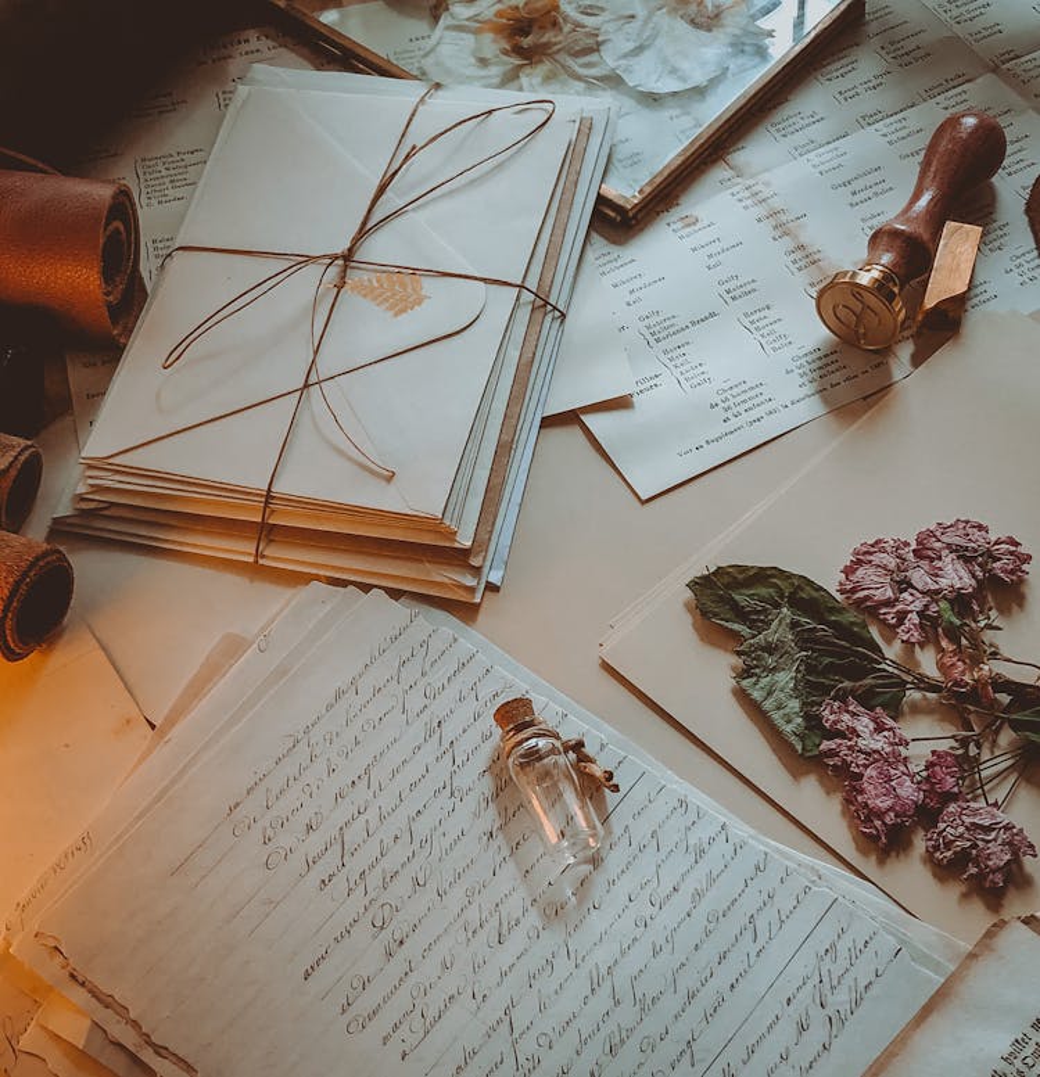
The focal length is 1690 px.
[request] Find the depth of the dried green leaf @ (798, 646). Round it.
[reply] The camera is separated from the dried green leaf @ (798, 646) by 48 centimetres.
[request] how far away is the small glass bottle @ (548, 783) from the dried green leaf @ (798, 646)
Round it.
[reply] Measured point to point, the dried green leaf @ (798, 646) and the small glass bottle @ (548, 783) are 8 centimetres apart.
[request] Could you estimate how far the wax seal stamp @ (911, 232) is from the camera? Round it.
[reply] The wax seal stamp @ (911, 232) sits 53 centimetres from the camera.
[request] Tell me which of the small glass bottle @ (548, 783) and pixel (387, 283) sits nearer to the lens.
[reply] Between the small glass bottle @ (548, 783) and pixel (387, 283), the one closer to the camera is the small glass bottle @ (548, 783).
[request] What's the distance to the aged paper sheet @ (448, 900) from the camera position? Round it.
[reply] Judging by eye, the aged paper sheet @ (448, 900) is 46 centimetres from the camera.
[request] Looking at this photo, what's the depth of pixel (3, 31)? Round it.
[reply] Judging by eye, pixel (3, 31) is 55 centimetres from the camera.
